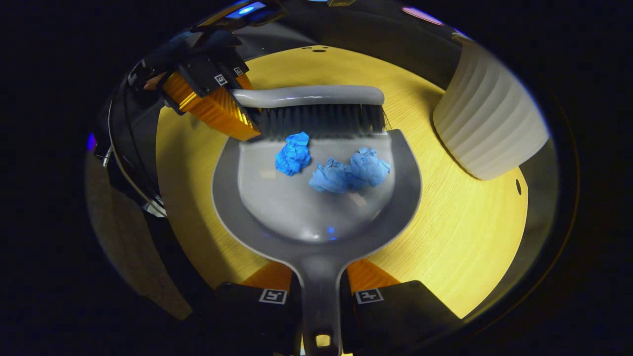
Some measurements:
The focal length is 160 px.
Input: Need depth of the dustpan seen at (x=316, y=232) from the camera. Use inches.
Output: ~5.8 in
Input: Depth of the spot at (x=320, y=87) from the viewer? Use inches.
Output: ~5.1 in
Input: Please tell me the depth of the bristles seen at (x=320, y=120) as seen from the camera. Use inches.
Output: ~6.3 in
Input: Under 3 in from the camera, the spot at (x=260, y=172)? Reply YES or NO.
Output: NO
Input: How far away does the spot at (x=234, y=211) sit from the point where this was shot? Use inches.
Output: ~5.5 in
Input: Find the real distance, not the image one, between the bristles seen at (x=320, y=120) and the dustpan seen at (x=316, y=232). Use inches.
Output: ~5.2 in
